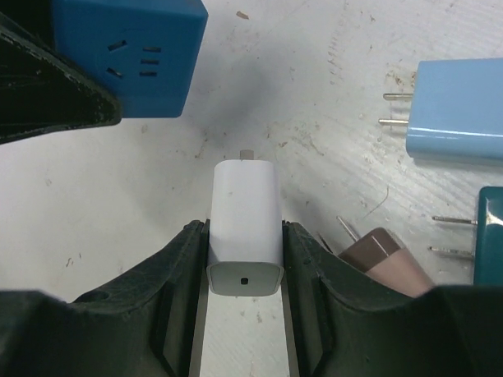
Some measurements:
Question: Suppose the picture is reflected across a vertical line. Would the socket then sit to the right or left of the small white block at pixel <245, 209>?
Answer: right

Question: Sorting the image centre and the socket by x ascending, which comes first, the centre or the object?
Answer: the object

